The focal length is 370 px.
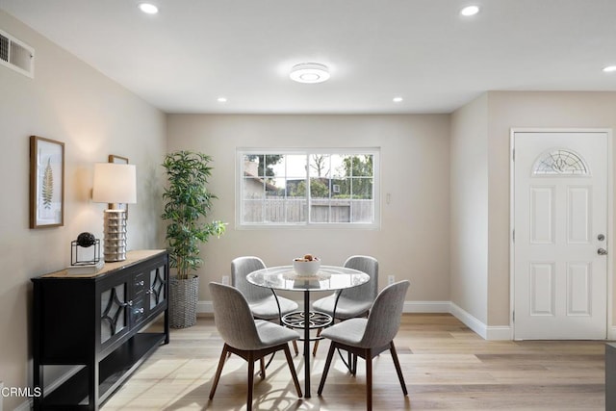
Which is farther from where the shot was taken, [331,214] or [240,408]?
[331,214]

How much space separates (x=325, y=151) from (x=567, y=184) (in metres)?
2.63

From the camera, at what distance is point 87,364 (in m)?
2.33

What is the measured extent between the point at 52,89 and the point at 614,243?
5.11 m

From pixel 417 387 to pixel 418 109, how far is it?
10.1 feet

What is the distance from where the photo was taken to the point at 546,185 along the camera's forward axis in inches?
147

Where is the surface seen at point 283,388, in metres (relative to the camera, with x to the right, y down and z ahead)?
(-0.18, 1.37, 2.78)

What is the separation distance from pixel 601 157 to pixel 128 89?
4.76 m

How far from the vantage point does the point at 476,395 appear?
2.70m

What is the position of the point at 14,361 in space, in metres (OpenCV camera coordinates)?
(-1.76, 0.94, 2.24)

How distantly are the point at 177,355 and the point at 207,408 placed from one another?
3.34ft

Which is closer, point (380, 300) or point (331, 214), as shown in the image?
point (380, 300)

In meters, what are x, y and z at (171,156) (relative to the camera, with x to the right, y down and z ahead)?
(-1.63, -0.59, 4.46)

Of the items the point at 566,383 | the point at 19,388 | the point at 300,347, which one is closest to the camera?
the point at 19,388

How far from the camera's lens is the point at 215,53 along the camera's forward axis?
2809 mm

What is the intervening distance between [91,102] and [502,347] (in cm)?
431

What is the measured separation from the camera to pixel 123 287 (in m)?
2.77

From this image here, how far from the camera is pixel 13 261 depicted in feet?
7.34

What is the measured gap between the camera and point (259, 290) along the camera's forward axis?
3.66 m

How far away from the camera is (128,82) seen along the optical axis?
350cm

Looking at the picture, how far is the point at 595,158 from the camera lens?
3.73m

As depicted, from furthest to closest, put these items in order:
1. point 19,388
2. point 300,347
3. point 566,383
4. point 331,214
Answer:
1. point 331,214
2. point 300,347
3. point 566,383
4. point 19,388

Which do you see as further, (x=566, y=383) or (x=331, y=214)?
(x=331, y=214)
